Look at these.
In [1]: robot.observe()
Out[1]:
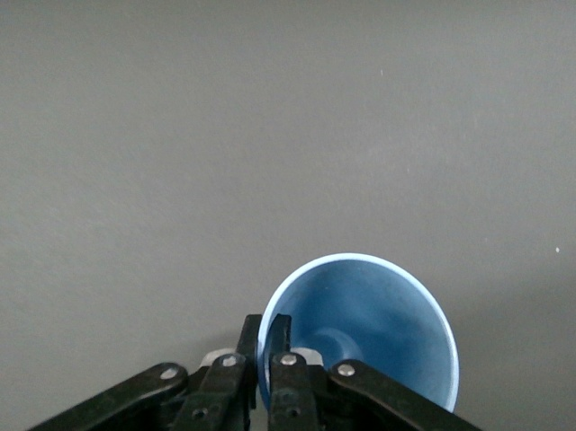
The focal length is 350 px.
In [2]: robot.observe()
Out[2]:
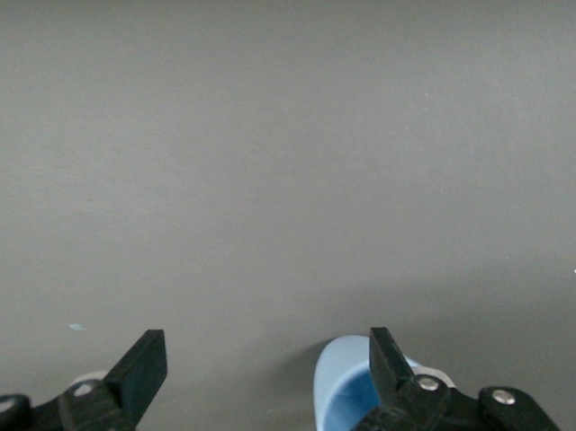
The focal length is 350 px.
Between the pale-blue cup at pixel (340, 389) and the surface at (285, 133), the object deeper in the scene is the surface at (285, 133).
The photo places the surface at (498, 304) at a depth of 30.6 centimetres.
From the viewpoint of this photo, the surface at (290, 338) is 29.8 centimetres away.
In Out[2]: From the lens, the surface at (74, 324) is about 29.0 centimetres away.
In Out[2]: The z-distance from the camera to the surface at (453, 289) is 30.5 centimetres.
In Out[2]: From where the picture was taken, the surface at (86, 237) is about 29.4 centimetres away.
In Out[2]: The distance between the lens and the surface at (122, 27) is 30.4 centimetres.
